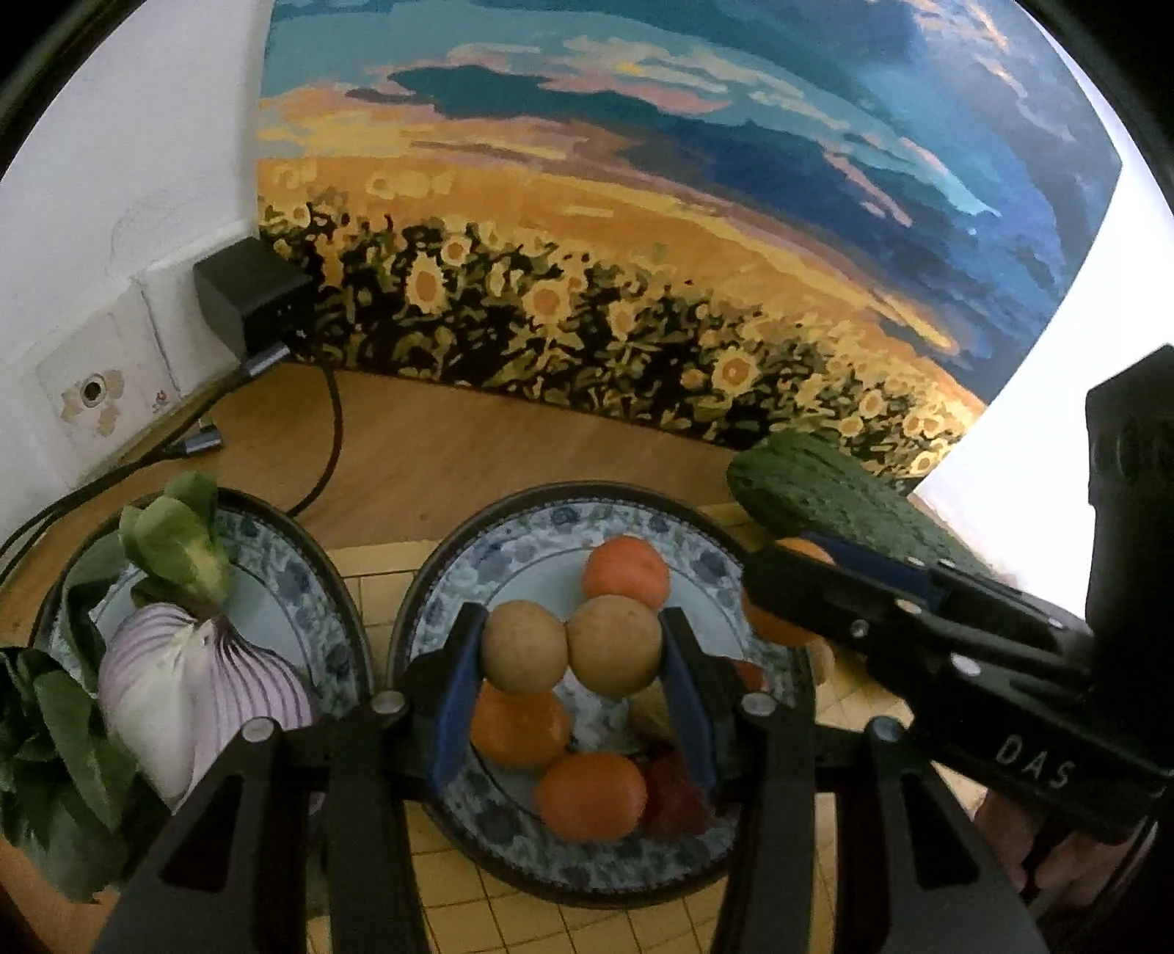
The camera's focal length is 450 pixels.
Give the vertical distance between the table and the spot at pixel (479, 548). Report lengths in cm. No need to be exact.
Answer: 2
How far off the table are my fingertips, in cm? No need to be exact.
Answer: 6
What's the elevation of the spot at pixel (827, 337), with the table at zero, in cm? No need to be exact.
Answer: 10
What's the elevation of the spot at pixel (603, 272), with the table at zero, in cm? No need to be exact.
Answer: 9
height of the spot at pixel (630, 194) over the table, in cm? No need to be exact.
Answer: 13
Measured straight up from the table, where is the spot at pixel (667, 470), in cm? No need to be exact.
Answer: 0
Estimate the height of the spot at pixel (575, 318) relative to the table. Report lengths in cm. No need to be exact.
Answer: 6
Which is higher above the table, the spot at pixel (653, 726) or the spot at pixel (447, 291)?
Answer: spot at pixel (447, 291)
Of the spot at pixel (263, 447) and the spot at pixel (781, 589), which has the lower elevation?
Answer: spot at pixel (263, 447)
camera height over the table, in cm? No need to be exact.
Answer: 18
